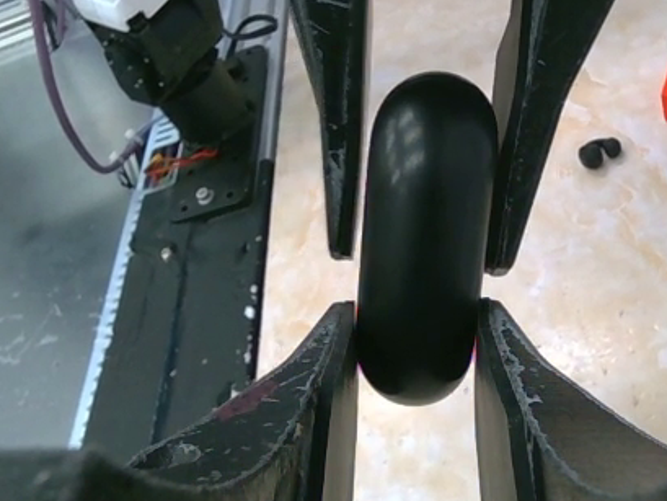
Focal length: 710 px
> To grasp the black case @ x=421, y=185, what opening width is needed, in cm? Digits only.
2.2
> what length is the black case @ x=421, y=185
Give it in cm. Digits only.
6.2
> the black case @ x=421, y=185 or the black earbuds @ x=599, y=150 nearer to camera
black case
> How far would I have to move to get from the black case @ x=421, y=185 to the black earbuds @ x=599, y=150 in a straight line, in cm? Digits only.
34.6
